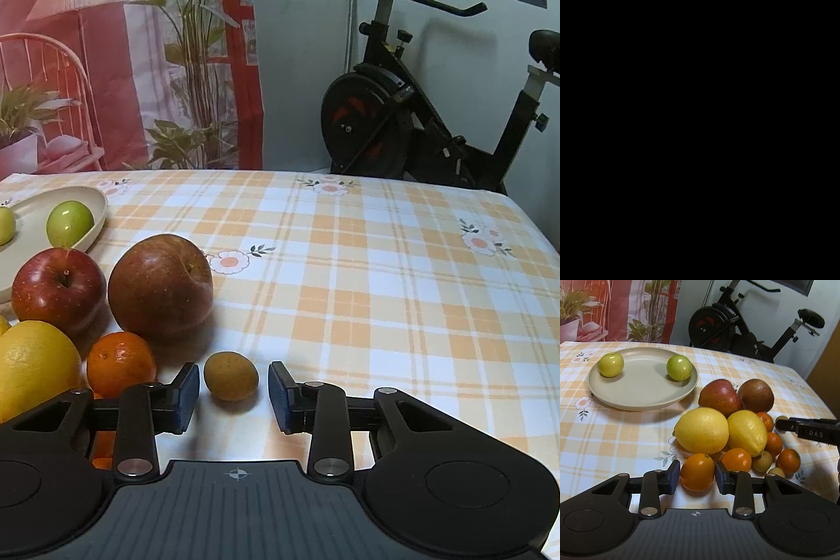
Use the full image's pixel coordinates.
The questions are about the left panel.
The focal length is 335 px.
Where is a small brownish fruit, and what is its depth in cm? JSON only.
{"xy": [231, 376], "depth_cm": 16.2}
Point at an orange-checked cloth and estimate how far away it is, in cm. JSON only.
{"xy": [384, 292], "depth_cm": 22.2}
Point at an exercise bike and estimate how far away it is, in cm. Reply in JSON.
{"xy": [428, 127], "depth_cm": 69.8}
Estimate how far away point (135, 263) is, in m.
0.181
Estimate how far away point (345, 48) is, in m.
1.179
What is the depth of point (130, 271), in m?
0.181
